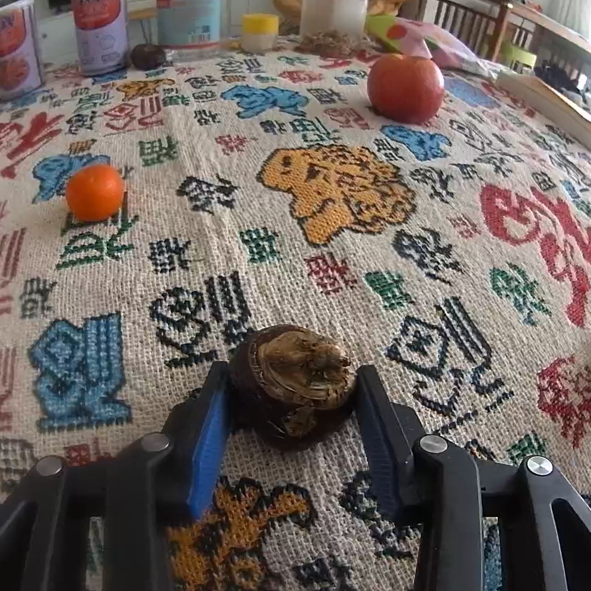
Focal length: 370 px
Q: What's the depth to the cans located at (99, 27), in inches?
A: Around 11.2 inches.
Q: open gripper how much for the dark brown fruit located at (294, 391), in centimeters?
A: 4.0 centimeters
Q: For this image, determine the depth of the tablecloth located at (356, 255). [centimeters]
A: 17.2 centimeters or so.
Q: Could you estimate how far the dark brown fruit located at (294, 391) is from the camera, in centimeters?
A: Depth: 10.2 centimeters.
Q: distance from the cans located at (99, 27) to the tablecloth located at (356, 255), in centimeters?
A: Somewhere around 37.0 centimeters.
